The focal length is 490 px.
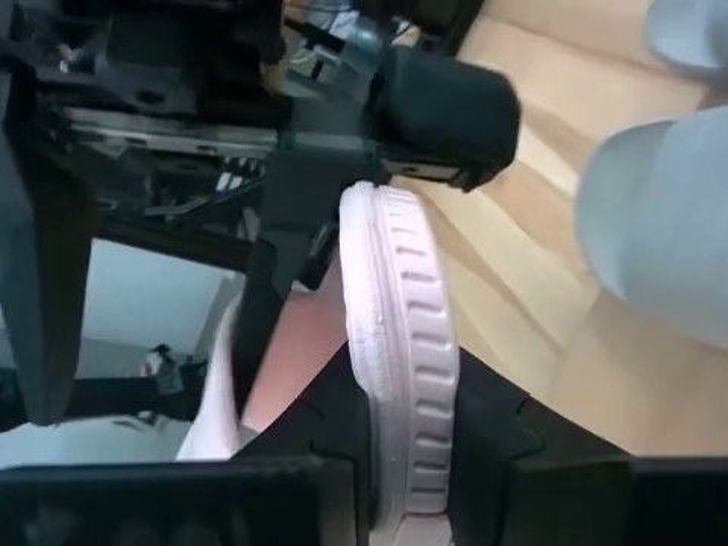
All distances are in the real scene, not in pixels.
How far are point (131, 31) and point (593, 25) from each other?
1.354 ft

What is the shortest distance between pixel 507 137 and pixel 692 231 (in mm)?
100

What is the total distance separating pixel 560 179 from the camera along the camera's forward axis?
1.290 ft

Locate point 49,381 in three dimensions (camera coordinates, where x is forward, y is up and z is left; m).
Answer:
(0.130, -0.029, 0.083)

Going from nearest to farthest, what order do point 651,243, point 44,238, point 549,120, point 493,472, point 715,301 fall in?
point 493,472, point 44,238, point 715,301, point 651,243, point 549,120

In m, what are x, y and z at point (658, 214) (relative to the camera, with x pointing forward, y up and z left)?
(0.206, 0.025, -0.124)

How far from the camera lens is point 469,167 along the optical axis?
144 millimetres

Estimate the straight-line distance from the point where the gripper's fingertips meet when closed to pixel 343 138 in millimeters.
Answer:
65

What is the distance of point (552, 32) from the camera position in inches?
17.28

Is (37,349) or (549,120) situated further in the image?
(549,120)

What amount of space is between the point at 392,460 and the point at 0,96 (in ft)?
0.401

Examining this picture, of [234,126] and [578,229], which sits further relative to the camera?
[578,229]

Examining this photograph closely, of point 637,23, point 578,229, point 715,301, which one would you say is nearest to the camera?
point 715,301

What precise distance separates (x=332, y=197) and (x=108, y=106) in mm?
63

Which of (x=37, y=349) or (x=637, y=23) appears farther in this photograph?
(x=637, y=23)

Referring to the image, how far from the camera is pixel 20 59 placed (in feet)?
0.389

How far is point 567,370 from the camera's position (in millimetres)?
296

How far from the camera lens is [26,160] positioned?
0.396 ft

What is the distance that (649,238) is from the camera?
20.7 cm

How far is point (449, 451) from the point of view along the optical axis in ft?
0.272

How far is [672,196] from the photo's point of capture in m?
0.203

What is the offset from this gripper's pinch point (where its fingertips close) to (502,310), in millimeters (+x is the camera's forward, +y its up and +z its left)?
(304, -13, -106)

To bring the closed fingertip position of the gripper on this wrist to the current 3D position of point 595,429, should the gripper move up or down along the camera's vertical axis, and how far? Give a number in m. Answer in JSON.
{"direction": "down", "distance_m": 0.069}

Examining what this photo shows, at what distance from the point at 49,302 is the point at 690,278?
214 mm

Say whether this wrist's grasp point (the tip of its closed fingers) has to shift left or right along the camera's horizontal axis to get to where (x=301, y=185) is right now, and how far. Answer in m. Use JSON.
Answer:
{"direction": "left", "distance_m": 0.027}

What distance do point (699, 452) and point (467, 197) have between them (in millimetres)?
313

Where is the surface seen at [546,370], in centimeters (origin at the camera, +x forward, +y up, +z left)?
(35.9, -7.1, -13.3)
